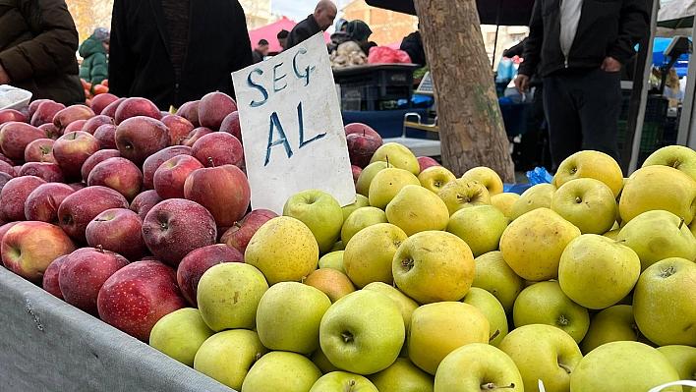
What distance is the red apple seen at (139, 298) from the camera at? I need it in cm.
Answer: 74.5
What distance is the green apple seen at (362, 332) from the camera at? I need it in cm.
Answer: 64.4
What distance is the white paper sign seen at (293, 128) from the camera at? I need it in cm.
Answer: 89.5
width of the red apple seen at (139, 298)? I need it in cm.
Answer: 8.6
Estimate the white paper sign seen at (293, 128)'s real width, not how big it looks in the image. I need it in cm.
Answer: 17.1
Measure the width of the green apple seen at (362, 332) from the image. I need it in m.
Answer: 0.073
